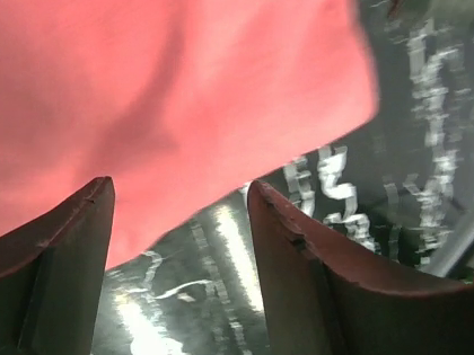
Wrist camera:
the cloth seen at column 44, row 26 left or right of hand: left
